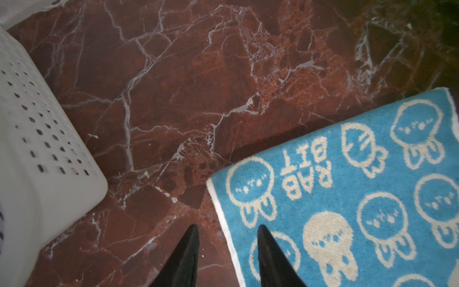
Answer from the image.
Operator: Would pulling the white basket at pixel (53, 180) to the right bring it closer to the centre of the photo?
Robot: yes
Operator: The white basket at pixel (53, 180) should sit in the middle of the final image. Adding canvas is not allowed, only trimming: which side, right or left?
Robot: right
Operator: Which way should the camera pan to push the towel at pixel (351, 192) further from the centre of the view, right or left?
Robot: left
